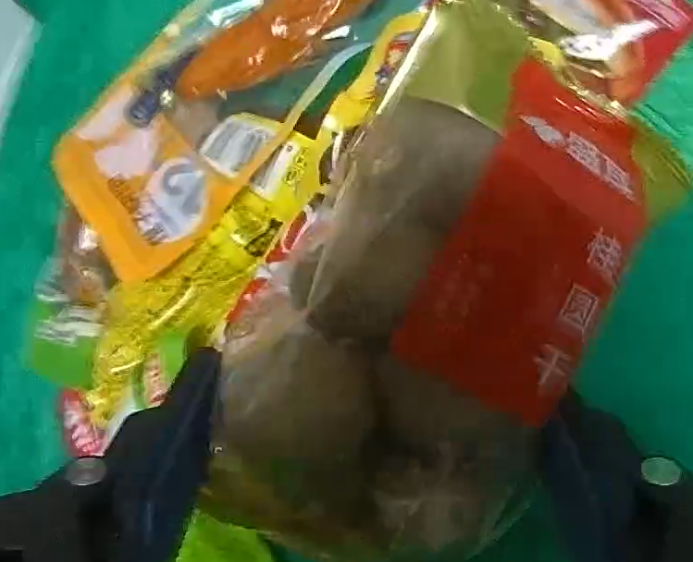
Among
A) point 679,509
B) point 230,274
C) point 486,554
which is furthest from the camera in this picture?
point 230,274

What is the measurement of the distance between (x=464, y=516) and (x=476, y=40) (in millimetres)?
83

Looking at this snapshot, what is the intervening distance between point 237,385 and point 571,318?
5.6cm

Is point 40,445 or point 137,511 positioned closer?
point 137,511

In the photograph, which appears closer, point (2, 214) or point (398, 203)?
point (398, 203)

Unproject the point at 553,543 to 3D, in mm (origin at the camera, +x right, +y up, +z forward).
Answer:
(48, -64, 120)

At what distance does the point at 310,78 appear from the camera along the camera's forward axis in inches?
6.95

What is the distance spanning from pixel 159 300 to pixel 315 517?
0.338ft

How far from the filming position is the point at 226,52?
0.616 ft

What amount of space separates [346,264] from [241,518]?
54 mm

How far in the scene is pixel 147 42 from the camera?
254 millimetres

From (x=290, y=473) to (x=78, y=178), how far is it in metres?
0.160

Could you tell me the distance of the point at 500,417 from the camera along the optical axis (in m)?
0.091

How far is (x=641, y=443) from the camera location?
118 mm

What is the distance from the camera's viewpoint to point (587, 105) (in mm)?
92

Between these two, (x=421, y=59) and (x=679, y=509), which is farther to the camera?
(x=421, y=59)

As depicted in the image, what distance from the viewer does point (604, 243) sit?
0.282ft

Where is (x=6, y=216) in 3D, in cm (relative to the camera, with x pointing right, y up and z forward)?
(-18.3, 2.9, 26.8)

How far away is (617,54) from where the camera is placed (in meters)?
0.142

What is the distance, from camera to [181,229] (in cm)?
17.8

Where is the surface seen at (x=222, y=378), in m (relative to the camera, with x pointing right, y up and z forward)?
(-0.022, -0.017, 0.098)

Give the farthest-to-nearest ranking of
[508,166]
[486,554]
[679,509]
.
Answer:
[486,554], [508,166], [679,509]
